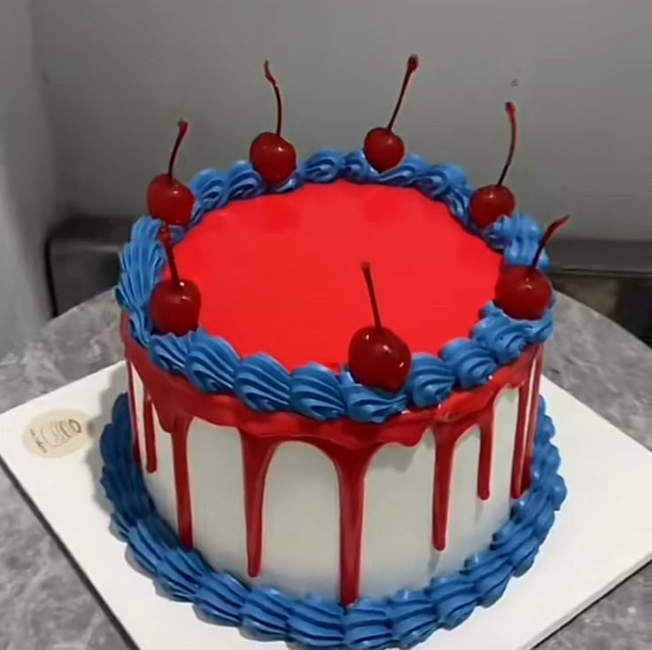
how far is the blue piped base border at 316,611 from the cake at 336,395 in real life
Roughly is fine. Answer: about 111 millimetres
Not the pixel distance, the real one: how far is the blue piped border at 314,377 from the spot at 47,383? Roughly is fine. Answer: about 260 millimetres
Straight-line distance, the red cherry on top at 378,350 to the spot at 117,432? Roughly is fine. Answer: about 211 millimetres
please estimate depth for the blue piped base border at 316,611
Roughly is fine. Answer: about 808 millimetres
How much is the distance from the spot at 290,337 to the spot at 484,370? Roughly is fine. Answer: about 86 millimetres
